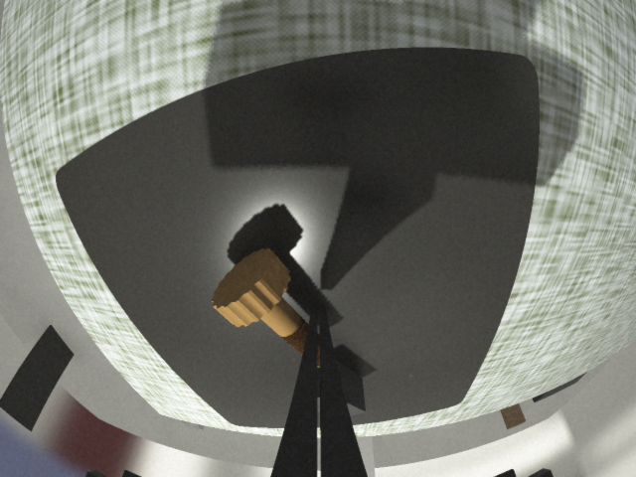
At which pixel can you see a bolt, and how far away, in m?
[258, 297], 0.103 m

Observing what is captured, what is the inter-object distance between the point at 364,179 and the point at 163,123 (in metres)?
0.097

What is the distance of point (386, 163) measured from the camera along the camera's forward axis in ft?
0.358

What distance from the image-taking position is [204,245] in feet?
0.432

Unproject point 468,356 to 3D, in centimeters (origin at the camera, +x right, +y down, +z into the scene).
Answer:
(13.0, 10.2, 18.4)

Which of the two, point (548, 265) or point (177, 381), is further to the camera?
point (177, 381)

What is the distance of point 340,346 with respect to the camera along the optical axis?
17.1cm

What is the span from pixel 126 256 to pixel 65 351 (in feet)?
9.066

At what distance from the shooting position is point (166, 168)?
0.110 meters

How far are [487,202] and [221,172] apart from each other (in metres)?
0.133

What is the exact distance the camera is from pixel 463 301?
150mm

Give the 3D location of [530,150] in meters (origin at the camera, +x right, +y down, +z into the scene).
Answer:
(0.111, -0.046, 0.100)

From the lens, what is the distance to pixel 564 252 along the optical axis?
0.433ft

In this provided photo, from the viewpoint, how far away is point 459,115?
0.096 metres

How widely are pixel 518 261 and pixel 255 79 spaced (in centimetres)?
18.0

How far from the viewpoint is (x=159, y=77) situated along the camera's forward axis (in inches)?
3.47

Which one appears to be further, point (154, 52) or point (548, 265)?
point (548, 265)

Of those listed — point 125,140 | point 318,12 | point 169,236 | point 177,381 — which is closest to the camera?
point 318,12
